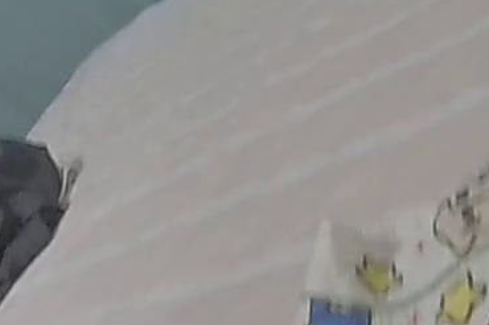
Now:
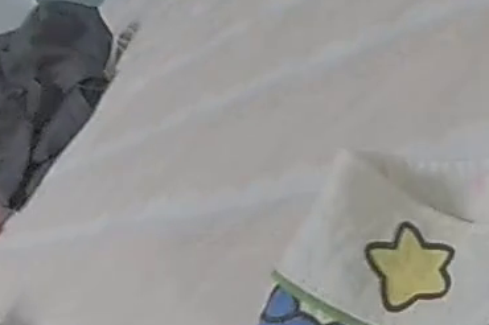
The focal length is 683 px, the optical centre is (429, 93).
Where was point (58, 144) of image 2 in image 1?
[20, 264]
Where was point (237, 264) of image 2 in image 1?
[246, 312]
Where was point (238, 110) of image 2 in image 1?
[216, 220]
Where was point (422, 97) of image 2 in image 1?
[361, 197]
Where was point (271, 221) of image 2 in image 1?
[265, 284]
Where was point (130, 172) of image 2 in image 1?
[117, 276]
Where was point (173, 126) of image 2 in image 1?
[153, 238]
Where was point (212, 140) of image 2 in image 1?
[197, 243]
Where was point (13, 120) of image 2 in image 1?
out of view
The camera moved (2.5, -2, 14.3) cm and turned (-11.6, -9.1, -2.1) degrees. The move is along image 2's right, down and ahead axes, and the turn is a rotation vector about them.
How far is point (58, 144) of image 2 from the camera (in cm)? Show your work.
Same point in image 1: (20, 264)
Lens distortion: too large to triangulate
Depth ~ 62.6 cm
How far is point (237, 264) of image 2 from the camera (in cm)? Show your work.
Same point in image 1: (246, 312)
Lens distortion: too large to triangulate
Depth ~ 24.2 cm
